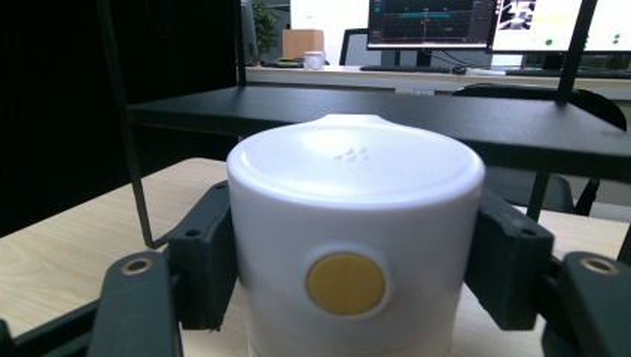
Which is farther out, the round yellow button located at (346, 284) or the surface at (24, 182)?
the surface at (24, 182)
Which is farther out, the surface at (106, 252) or the surface at (499, 78)?
the surface at (499, 78)
Which is farther out, the surface at (527, 98) or the surface at (500, 177)?
the surface at (500, 177)
Which is farther out, the surface at (552, 194) or the surface at (98, 182)?
the surface at (98, 182)
If I drew a straight line from the surface at (552, 194) to the round yellow button located at (346, 284), how long would it be? (in centimetres)
120.9 cm
I need the actual distance from the surface at (499, 78) to the surface at (24, 182), not the on-screen one. (in centimetres)
174.2 cm
Between the surface at (106, 252) and the surface at (500, 177), how far is it? (in centimetres)
116.8 cm
